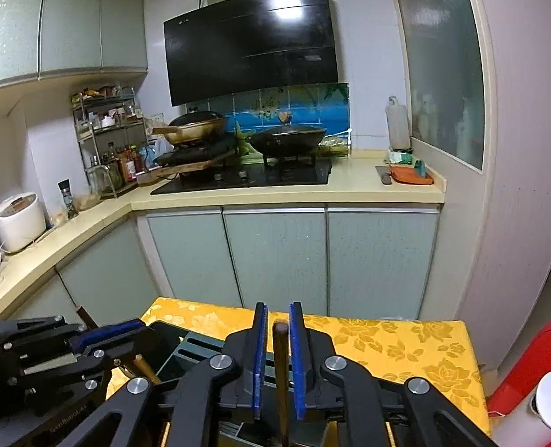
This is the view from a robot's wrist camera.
Could you estimate how far the surface at (325, 390) is from the camera?

It's 0.062 meters away.

Estimate the distance that separates the surface at (301, 394) and the surface at (406, 259).

It comes to 0.911 meters.

Tell me how far into the scene the surface at (406, 259) sits, measured from the camera.

It's 0.850 meters away.

